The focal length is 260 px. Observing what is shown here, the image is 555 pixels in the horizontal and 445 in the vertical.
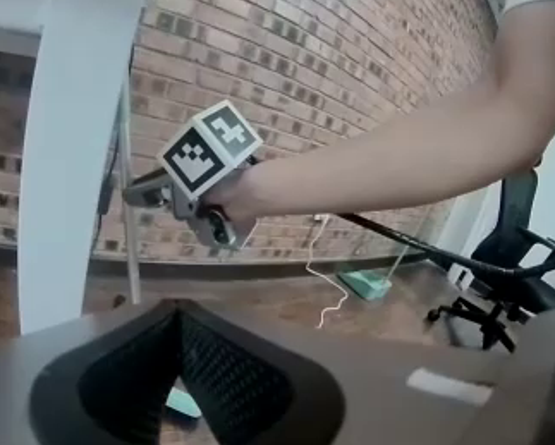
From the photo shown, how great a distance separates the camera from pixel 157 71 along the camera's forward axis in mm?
568

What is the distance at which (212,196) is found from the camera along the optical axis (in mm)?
271

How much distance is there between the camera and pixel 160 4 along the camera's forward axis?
483mm

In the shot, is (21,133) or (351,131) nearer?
(21,133)

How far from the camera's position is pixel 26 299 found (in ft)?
0.434

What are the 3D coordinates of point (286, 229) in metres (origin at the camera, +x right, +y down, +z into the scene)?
(0.037, 0.030, 1.180)

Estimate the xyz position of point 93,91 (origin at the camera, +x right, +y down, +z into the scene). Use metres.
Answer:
(-0.094, -0.070, 0.102)

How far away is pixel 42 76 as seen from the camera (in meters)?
0.081

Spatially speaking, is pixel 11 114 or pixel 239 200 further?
pixel 11 114

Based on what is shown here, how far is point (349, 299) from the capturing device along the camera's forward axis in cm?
141.8

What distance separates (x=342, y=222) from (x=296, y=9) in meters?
1.010

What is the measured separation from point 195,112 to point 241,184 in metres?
0.557

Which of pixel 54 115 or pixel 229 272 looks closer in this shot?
pixel 54 115

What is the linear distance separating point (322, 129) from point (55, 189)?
1.036 m

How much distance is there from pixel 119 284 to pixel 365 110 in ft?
4.039

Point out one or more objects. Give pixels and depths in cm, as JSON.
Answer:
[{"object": "white table leg", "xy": [62, 164], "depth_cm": 10.9}]

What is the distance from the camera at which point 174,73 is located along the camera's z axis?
1.966 feet

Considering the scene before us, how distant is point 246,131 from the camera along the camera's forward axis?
25.4 centimetres
